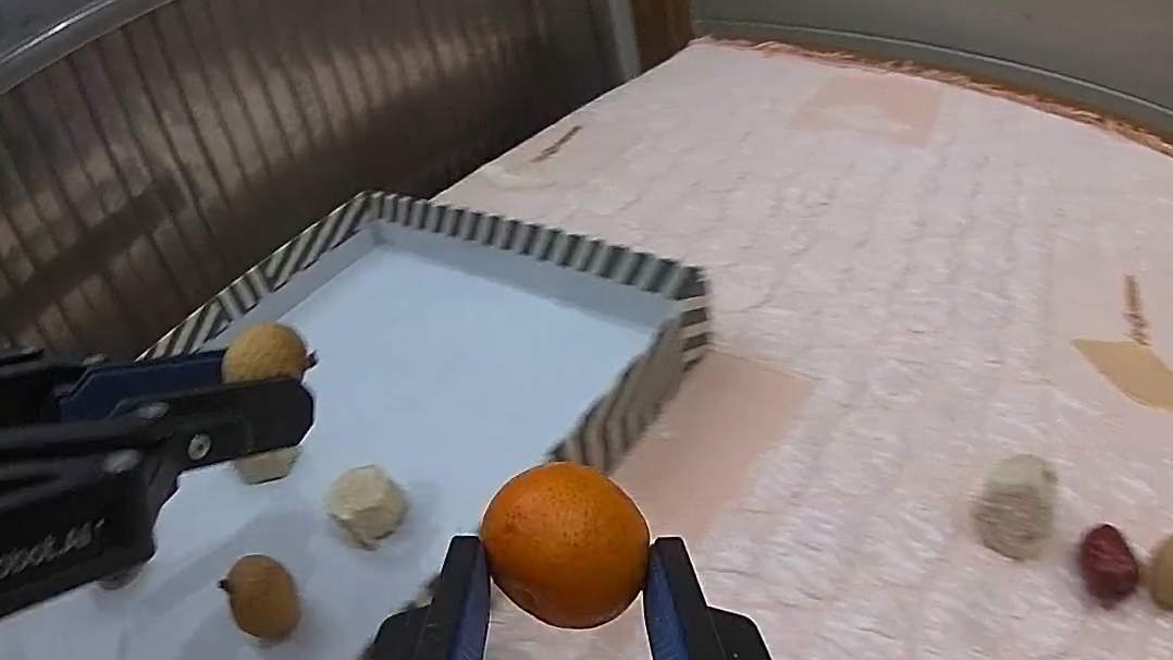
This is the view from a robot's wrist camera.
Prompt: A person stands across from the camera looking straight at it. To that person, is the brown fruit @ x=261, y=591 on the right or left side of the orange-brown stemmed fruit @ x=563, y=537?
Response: right

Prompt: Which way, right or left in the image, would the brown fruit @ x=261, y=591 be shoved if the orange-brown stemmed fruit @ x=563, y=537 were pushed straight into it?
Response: left

